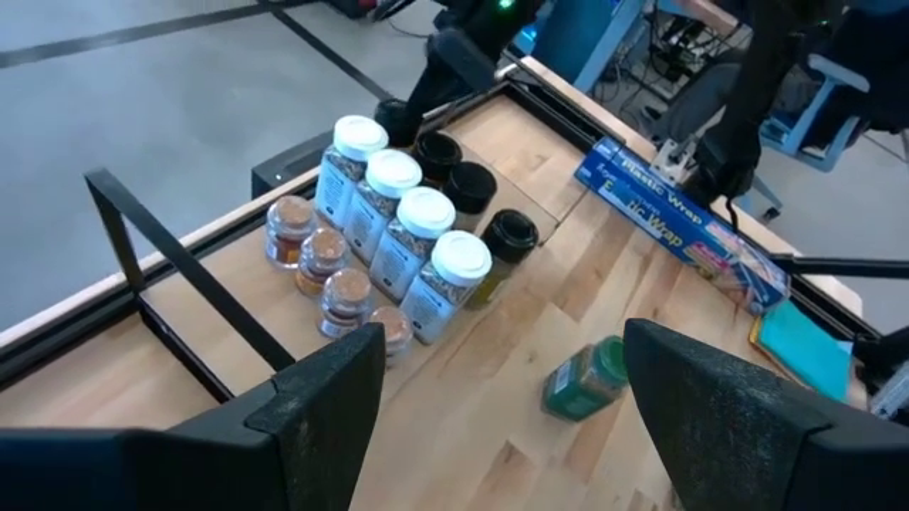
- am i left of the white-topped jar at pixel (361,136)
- No.
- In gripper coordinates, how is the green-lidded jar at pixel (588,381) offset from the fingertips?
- About 10.6 centimeters right, 18.7 centimeters down and 25.3 centimeters forward.
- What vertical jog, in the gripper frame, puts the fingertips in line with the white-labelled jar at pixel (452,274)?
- For the arm to point straight at the white-labelled jar at pixel (452,274), its up/down shift in the gripper's frame is 7.2 centimeters down.
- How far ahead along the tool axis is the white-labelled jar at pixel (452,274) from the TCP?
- Something like 22.1 centimeters.
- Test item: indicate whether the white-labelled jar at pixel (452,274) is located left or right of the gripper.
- Left for the white-labelled jar at pixel (452,274).
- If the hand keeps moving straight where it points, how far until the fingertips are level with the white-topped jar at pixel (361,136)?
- 30.0 centimeters or so.
